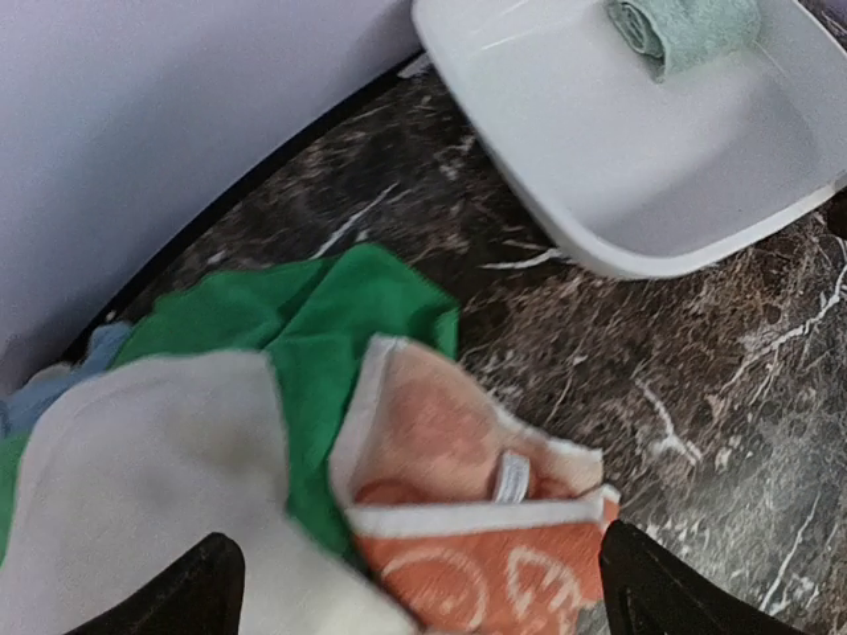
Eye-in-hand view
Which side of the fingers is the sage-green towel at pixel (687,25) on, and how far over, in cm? 23.0 centimetres to the right
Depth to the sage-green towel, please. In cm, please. approximately 28.0 centimetres
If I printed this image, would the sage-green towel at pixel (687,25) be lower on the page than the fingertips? no
